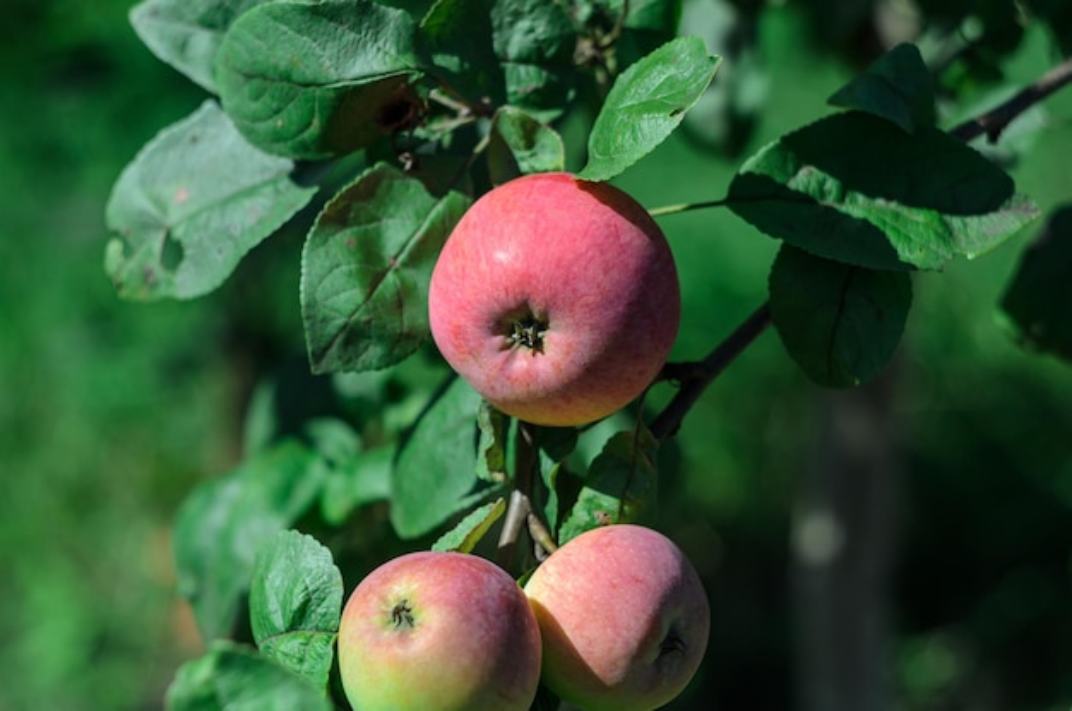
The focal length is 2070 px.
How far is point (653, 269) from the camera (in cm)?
53.2
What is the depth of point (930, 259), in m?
0.557
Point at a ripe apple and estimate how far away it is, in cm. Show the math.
Pixel: (555, 298)
Endpoints: (473, 204), (637, 394)
Size in the image = √((637 − 473)² + (394 − 204)²) = 251 px
True size ≈ 6.5 cm
Depth = focal length × true size / size in the image = 2070 × 6.5 / 251 = 53.6 cm
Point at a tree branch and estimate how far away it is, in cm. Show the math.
Pixel: (706, 372)
Endpoints: (651, 432), (769, 305)
Size in the image = √((769 − 651)² + (432 − 305)²) = 173 px
True size ≈ 4.8 cm
Depth = focal length × true size / size in the image = 2070 × 4.8 / 173 = 57.4 cm
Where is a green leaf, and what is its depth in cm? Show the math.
Pixel: (879, 194)
Endpoints: (735, 180), (1036, 211)
Size in the image = √((1036 − 735)² + (211 − 180)²) = 303 px
True size ≈ 8.4 cm
Depth = focal length × true size / size in the image = 2070 × 8.4 / 303 = 57.4 cm
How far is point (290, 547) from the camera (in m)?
0.529
